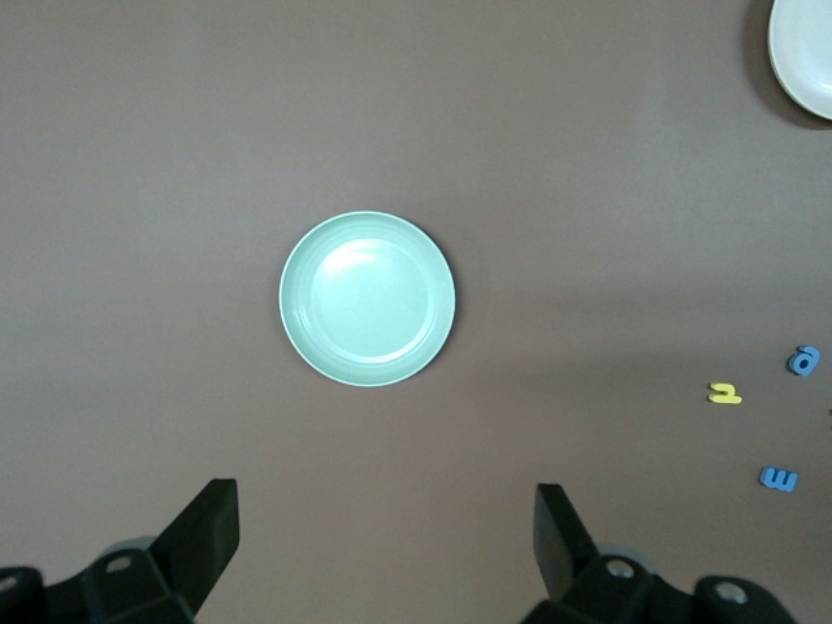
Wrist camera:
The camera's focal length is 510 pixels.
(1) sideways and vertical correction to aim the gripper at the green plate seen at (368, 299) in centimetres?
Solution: Left by 5.1 cm, up by 4.5 cm
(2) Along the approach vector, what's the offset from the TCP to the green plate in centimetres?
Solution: Around 43.1 cm
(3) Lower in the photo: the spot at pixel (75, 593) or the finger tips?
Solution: The spot at pixel (75, 593)
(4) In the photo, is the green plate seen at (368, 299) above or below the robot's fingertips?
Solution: Above
